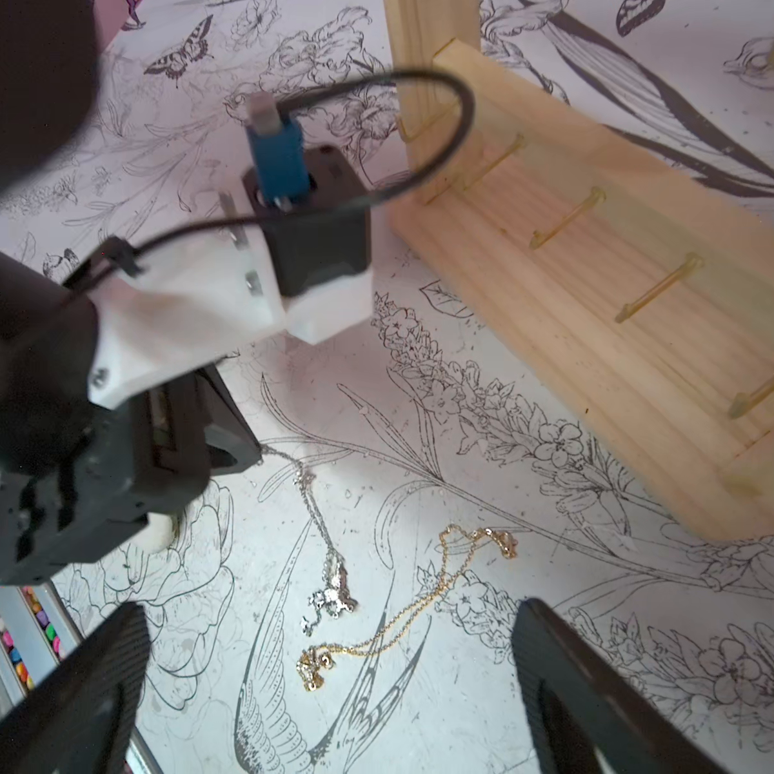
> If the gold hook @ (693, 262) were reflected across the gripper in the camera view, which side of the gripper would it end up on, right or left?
left
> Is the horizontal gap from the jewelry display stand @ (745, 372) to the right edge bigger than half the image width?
no
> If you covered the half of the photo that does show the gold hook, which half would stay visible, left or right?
left
